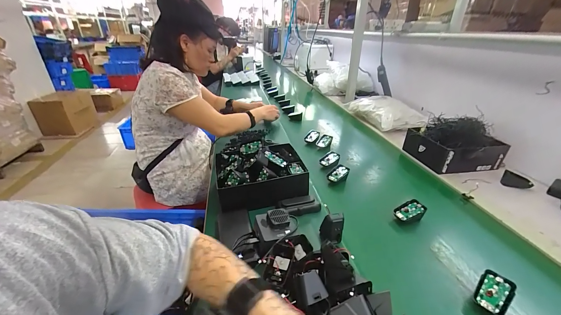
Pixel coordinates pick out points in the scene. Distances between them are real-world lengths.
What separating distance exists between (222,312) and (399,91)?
1.344 metres

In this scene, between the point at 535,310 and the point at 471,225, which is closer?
the point at 535,310

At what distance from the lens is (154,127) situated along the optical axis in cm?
88.6

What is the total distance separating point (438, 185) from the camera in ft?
2.474

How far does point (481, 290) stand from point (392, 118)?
0.756 metres

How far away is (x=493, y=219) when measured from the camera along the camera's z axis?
60.2cm

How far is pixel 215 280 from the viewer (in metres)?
0.304

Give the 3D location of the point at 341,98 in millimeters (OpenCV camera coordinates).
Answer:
(428, -414, 1687)

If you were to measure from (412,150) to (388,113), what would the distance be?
26.3cm

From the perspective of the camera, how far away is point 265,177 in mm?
603

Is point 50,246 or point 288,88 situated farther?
point 288,88

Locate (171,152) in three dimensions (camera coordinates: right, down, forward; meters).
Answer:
(-0.423, -0.020, 0.936)

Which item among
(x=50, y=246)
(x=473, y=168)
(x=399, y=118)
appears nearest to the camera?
(x=50, y=246)

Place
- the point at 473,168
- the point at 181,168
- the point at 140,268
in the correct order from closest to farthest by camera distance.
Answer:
the point at 140,268, the point at 473,168, the point at 181,168

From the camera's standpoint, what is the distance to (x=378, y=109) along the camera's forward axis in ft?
3.675

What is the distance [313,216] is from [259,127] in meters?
0.625

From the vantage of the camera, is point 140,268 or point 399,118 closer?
point 140,268

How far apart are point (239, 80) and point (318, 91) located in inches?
26.44

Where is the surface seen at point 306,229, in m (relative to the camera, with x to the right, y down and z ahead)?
(0.060, 0.165, 0.554)

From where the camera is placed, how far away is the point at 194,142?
101.4 cm

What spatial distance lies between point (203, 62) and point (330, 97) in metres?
1.045

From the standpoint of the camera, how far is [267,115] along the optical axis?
1031 mm

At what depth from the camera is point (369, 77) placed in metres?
1.579
